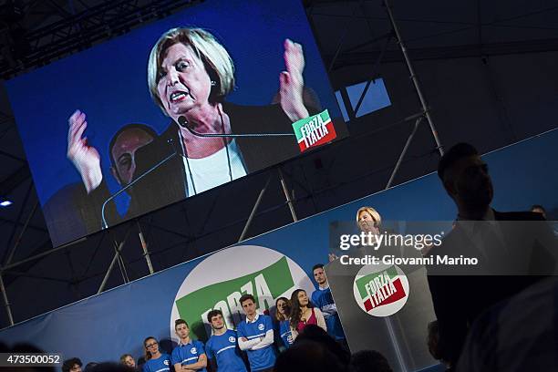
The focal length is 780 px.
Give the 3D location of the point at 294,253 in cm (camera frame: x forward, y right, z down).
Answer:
(927, 18, 80)

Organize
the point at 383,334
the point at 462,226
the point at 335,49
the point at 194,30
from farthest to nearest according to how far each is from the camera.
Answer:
the point at 335,49, the point at 194,30, the point at 383,334, the point at 462,226

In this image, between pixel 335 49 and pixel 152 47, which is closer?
pixel 152 47

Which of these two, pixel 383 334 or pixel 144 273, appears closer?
pixel 383 334

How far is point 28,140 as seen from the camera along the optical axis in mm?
10945

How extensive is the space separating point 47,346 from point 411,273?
4.62 m

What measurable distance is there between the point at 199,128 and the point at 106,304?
2595 mm

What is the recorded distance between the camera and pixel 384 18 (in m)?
16.2

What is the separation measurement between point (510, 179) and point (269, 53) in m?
3.55

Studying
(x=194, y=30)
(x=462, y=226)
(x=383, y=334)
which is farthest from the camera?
(x=194, y=30)

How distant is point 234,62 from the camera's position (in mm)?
10516

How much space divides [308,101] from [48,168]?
3.73 meters

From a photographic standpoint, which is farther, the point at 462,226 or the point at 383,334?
the point at 383,334

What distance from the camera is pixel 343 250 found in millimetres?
9180

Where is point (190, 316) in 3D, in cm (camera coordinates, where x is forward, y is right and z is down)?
(936, -107, 157)

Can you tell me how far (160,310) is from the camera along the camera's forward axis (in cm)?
950

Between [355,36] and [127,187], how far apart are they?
806 centimetres

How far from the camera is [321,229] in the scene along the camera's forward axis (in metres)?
9.27

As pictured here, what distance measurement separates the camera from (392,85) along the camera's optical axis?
17812 millimetres

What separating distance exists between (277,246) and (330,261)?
66 cm

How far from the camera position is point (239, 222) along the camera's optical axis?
18.3 metres

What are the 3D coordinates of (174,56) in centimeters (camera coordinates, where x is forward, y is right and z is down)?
(1073, -144, -179)

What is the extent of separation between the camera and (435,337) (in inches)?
146
